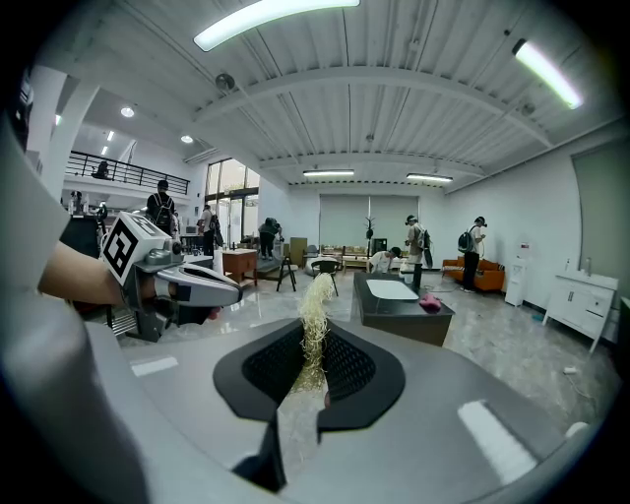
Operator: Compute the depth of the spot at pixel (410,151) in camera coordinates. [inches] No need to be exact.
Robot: It's 95in away.
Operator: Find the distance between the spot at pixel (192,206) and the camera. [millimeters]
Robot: It's about 6049mm away.
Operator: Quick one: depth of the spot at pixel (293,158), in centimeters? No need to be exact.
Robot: About 296cm.
